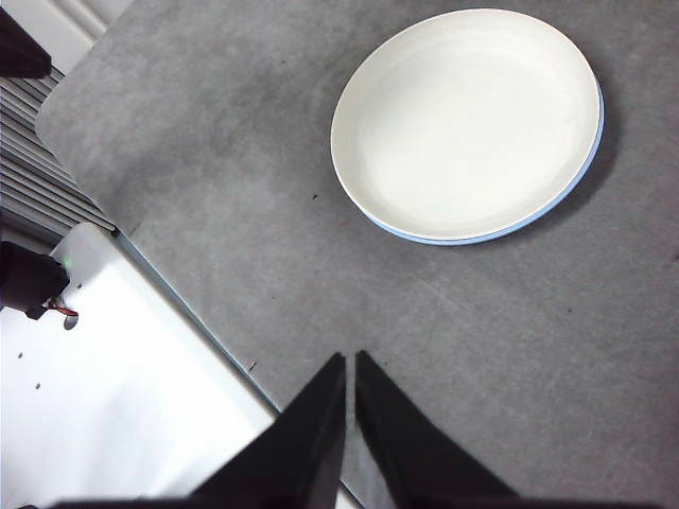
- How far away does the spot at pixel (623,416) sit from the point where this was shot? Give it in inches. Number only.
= 11.1
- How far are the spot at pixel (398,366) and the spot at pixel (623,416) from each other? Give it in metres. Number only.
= 0.141
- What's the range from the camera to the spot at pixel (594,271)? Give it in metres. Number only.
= 0.317
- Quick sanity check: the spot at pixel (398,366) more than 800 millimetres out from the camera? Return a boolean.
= false
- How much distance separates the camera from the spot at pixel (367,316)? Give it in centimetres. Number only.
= 36.9
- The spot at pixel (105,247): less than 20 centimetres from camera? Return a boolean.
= false
